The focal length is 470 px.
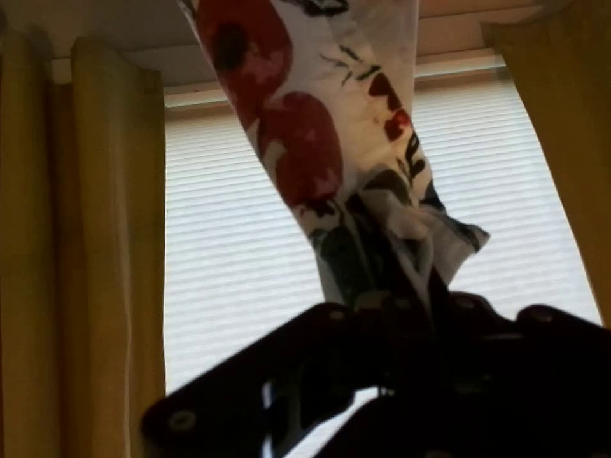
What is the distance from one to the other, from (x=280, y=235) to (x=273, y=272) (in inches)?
3.33

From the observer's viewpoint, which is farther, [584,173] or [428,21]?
[428,21]

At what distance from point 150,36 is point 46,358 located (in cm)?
84.9

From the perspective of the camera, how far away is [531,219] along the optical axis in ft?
3.461

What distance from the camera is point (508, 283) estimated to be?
100.7 centimetres

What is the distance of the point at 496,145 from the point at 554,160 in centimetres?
13.2

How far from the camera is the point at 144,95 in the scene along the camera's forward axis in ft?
3.552

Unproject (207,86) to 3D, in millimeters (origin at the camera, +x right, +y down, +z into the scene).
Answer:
(-237, -345, 1139)

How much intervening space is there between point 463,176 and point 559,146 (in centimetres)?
22.8

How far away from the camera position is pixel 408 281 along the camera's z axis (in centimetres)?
14.2

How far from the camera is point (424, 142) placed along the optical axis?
44.31 inches

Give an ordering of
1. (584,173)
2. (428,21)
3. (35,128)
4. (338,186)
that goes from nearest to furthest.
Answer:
1. (338,186)
2. (35,128)
3. (584,173)
4. (428,21)

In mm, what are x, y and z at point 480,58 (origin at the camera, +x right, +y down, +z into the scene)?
(453, -442, 1195)

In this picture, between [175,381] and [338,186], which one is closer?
[338,186]

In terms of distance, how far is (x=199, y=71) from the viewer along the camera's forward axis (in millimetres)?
1196

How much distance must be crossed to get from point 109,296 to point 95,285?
3.1 cm

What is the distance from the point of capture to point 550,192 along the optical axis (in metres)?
1.075

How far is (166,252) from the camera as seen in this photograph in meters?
1.024

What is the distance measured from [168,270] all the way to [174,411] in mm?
969

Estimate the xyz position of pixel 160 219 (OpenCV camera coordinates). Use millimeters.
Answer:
(-304, -21, 988)

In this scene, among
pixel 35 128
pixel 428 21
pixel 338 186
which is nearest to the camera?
pixel 338 186

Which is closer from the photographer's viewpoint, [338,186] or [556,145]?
[338,186]

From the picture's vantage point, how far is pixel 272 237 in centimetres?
103.9
